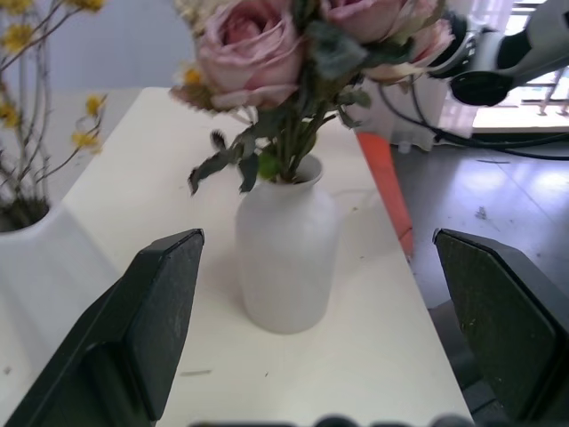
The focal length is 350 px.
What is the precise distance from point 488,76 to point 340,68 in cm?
29.2

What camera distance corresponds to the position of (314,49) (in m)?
0.149

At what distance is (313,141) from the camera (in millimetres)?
210

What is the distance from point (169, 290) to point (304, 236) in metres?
0.151

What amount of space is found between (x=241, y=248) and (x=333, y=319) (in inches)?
3.77

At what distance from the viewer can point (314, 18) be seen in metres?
0.147

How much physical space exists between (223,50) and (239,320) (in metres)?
0.194

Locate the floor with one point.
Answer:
(480, 204)

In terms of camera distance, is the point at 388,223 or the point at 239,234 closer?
the point at 239,234

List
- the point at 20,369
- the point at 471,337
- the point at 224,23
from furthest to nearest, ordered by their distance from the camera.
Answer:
the point at 20,369 > the point at 224,23 > the point at 471,337

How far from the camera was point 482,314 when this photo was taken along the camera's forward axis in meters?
0.079

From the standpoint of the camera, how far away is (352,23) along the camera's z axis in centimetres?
14.5

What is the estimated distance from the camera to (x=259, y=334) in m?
0.262

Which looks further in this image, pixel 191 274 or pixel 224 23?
pixel 224 23

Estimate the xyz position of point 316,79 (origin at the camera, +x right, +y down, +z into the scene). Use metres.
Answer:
(0.015, -0.062, 0.160)

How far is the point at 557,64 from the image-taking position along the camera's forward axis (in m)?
0.322

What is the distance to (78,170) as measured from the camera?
16.60 inches

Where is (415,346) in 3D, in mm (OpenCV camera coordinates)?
(97, 96, 256)
